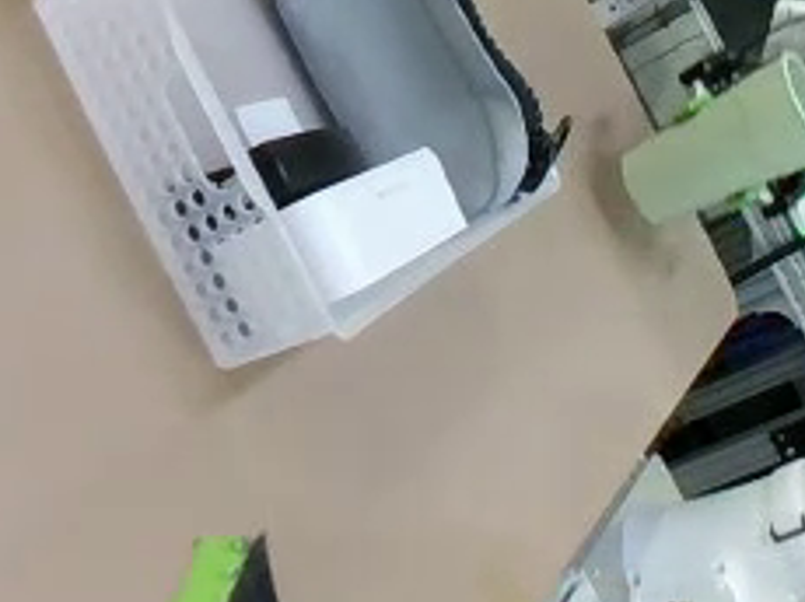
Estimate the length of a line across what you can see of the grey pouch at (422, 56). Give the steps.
Real size ~ 9.7 cm
Edges: (334, 112), (479, 21)
Size in pixels = sqrt((479 - 334)**2 + (112 - 21)**2) = 171 px
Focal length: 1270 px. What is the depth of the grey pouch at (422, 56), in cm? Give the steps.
Depth = focal length * real size / size in pixels = 1270 * 9.7 / 171 = 72.0 cm
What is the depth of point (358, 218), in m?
0.568
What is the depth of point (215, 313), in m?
0.545
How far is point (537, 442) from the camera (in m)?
0.761
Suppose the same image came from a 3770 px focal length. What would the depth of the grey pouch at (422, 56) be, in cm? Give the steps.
Depth = focal length * real size / size in pixels = 3770 * 9.7 / 171 = 213.9 cm
